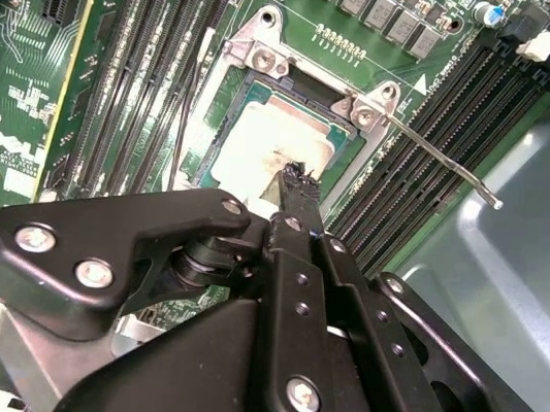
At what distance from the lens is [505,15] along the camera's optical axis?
0.154 metres

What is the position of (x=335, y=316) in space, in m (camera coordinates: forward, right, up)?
(0.104, 0.016, -0.028)

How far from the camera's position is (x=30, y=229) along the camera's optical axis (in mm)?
69

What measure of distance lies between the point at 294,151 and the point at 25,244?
120mm

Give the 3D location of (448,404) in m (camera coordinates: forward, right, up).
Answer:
(0.099, 0.042, -0.049)

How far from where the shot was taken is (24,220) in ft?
0.229

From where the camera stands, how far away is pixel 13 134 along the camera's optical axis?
0.562ft

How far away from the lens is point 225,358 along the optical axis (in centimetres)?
7.0

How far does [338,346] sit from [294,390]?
0.030 metres

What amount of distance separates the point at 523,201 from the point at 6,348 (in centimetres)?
18.6

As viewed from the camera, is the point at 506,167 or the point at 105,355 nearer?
the point at 105,355

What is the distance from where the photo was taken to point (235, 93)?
16.5 cm

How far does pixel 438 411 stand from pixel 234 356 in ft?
0.127

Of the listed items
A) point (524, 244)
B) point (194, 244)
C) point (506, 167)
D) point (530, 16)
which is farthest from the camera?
point (506, 167)

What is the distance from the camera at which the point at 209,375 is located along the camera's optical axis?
65 mm

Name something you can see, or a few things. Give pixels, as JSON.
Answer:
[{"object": "thin wire locking lever", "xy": [427, 146]}]

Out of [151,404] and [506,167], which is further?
[506,167]

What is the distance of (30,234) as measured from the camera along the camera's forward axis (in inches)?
2.68
